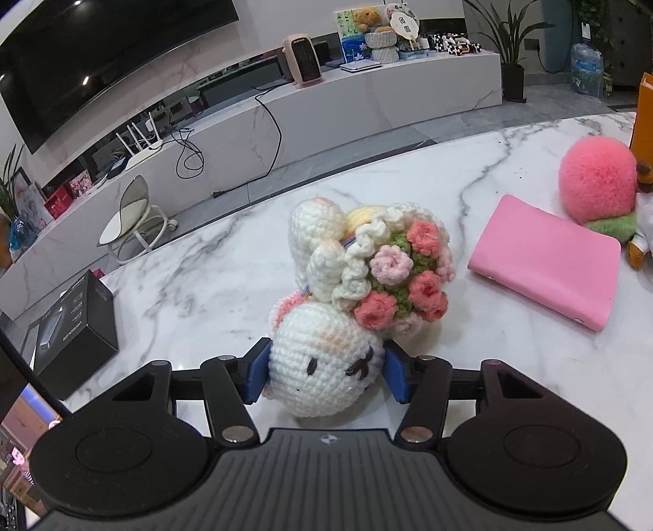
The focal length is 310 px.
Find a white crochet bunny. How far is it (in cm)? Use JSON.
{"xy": [327, 368], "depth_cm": 11.8}
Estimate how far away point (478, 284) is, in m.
0.185
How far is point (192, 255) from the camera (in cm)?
29.0
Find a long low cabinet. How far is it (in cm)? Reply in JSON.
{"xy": [367, 94], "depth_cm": 113.8}
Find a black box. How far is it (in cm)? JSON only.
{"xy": [69, 327], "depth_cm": 20.1}
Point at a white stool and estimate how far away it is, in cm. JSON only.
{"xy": [135, 221], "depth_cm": 96.5}
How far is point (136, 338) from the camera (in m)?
0.233
